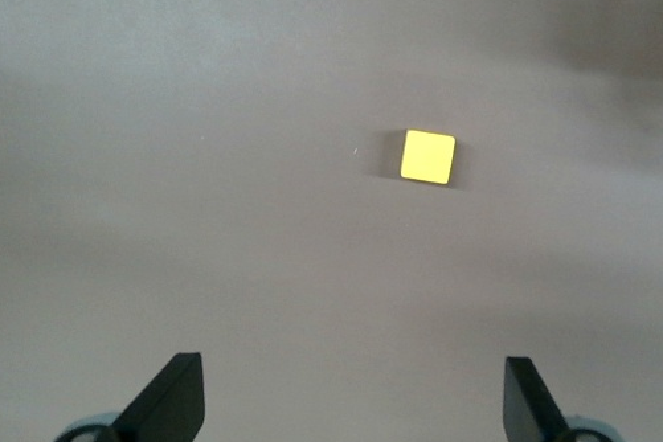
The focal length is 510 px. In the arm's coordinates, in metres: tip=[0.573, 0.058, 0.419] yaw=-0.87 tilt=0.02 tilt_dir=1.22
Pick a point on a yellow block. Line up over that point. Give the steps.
Yellow block: at (429, 151)
Spot straight below the gripper: (383, 198)
Offset right in the picture ~ 0.050 m
Offset up in the picture ~ 0.056 m
Picture right, in the arm's axes = (cos(yaw), sin(yaw)) = (cos(-0.87), sin(-0.87)) = (0.645, -0.764)
Picture up, in the arm's axes = (-sin(yaw), cos(yaw)) = (0.764, 0.645)
Move = offset right * picture right + offset up * picture up = 0.050 * (0.645, -0.764) + 0.056 * (0.764, 0.645) = (0.075, -0.002) m
Goal = tip + move = (0.573, 0.058) + (0.075, -0.002) = (0.648, 0.056) m
Distance to move = sqrt(0.075**2 + (-0.002)**2) = 0.075 m
Lined up to begin with (within 0.02 m)? 0.075 >= 0.02, so no
